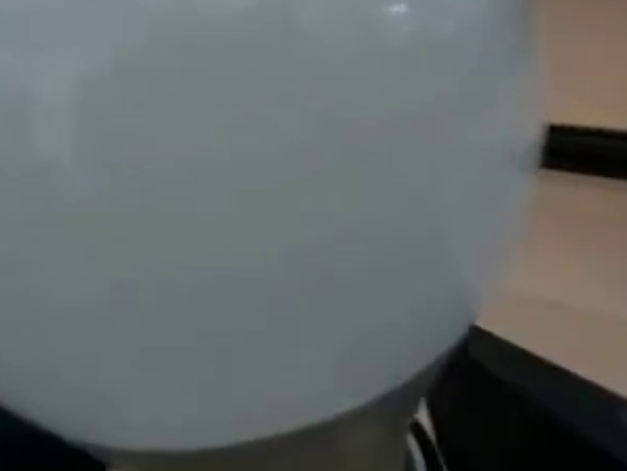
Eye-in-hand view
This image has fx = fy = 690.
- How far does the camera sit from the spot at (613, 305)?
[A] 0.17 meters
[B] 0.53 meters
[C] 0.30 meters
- [C]
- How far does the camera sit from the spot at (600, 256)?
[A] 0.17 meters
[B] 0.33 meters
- [B]
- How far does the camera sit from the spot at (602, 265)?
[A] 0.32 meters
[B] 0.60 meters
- [A]
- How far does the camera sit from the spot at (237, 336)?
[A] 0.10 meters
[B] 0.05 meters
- [B]
